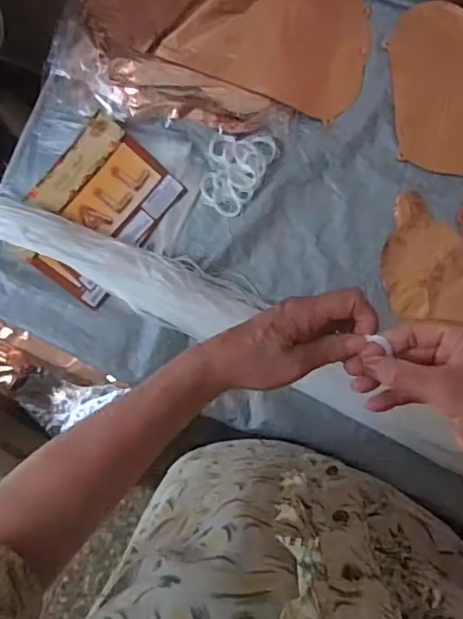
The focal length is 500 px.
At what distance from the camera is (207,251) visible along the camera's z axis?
2.212ft

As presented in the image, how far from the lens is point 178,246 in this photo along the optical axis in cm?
69.0

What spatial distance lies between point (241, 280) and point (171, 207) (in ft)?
0.465

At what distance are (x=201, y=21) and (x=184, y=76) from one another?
71mm

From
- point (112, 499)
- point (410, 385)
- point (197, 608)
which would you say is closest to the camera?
point (197, 608)

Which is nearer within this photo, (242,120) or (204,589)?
(204,589)

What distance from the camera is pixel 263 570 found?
0.266 m

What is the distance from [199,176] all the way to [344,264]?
235 mm

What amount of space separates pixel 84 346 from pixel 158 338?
10.1 cm

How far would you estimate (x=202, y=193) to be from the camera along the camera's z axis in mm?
682

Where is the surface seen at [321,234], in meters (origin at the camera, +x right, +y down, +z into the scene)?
(0.120, -0.101, 0.664)

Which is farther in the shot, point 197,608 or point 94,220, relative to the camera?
point 94,220

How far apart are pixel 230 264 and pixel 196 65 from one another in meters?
0.265

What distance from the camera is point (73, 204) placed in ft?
2.297

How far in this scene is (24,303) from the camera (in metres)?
0.688

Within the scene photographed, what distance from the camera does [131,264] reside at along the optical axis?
0.653m

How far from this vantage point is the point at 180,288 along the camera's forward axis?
0.643m

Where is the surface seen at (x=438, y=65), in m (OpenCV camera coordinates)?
(0.277, -0.327, 0.650)

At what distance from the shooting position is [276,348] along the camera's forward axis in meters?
0.389

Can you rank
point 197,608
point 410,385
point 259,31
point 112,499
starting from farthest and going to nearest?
1. point 259,31
2. point 112,499
3. point 410,385
4. point 197,608

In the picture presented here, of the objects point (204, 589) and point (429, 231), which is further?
point (429, 231)

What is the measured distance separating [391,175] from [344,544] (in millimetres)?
480

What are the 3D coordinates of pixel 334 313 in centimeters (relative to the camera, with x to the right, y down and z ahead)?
(8.2, 0.3, 39.8)
